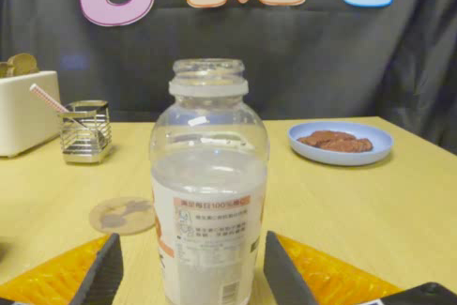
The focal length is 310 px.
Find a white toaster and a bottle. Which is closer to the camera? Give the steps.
White toaster: pixel (13, 118), depth ≈ 49.2 cm
Bottle: pixel (209, 144), depth ≈ 13.2 cm
Compare the depths: 13.2 < 49.2
Closer to the camera: bottle
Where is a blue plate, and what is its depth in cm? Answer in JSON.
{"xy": [364, 132], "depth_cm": 53.9}
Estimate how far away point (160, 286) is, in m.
0.201
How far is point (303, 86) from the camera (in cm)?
83.2
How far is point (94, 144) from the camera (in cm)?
46.7
